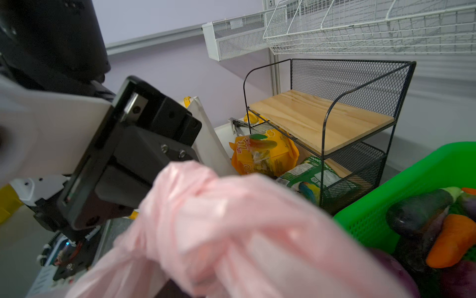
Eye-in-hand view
Question: Q: lateral offset of the pink plastic bag at x=280, y=257 from the end effector's fingertips. Use inches.
Answer: right 0.5 in

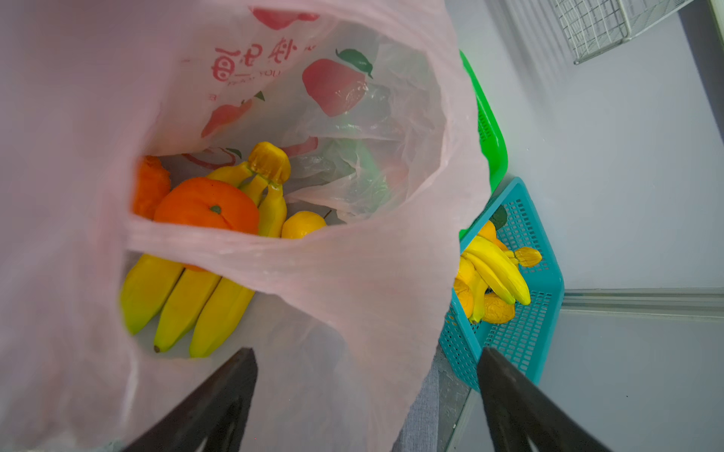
Question: Q: lateral offset of the yellow banana at x=481, y=248 from the end effector's fingertips. Use inches.
Answer: right 8.1 in

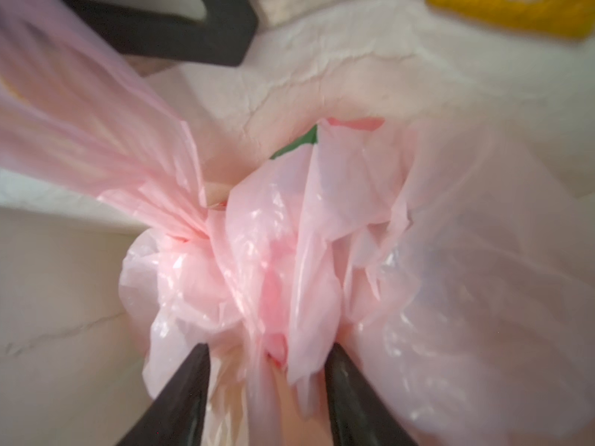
Question: Q: lateral offset of the pink bag at x=318, y=240 from the end effector's fingertips. Use inches.
Answer: right 0.6 in

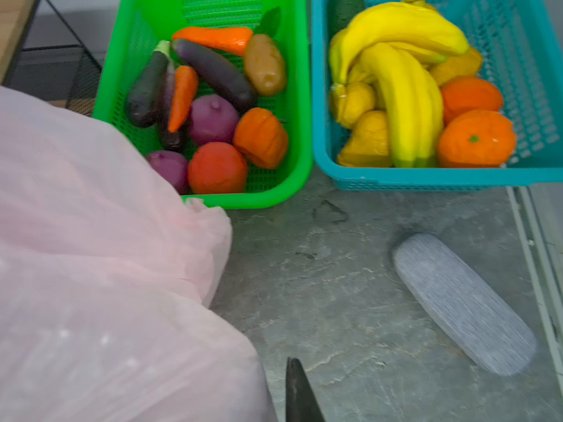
Question: Q: lateral offset of the yellow banana at x=393, y=21 from the end effector's fingertips. Use inches.
Answer: right 5.6 in

